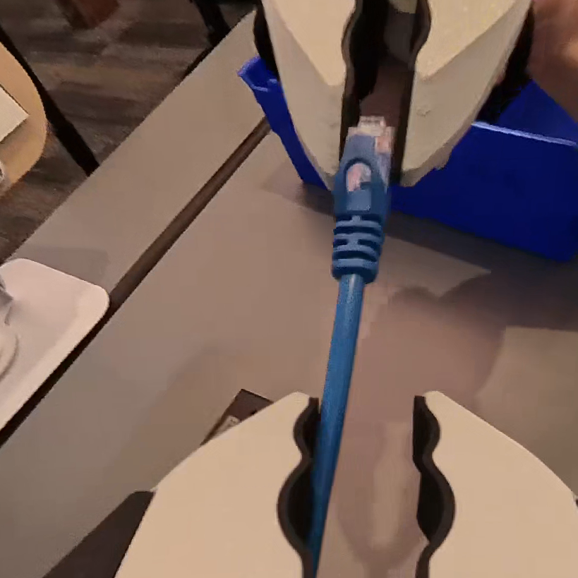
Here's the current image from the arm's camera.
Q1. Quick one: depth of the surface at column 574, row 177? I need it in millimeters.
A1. About 332 mm.

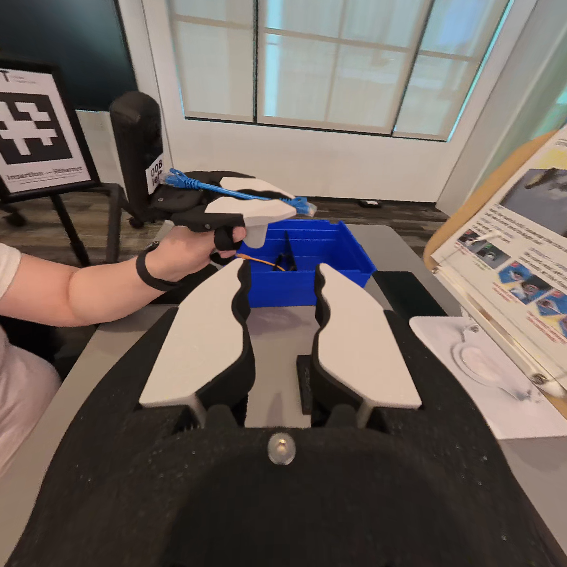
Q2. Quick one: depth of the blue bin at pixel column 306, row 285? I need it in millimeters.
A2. About 455 mm.

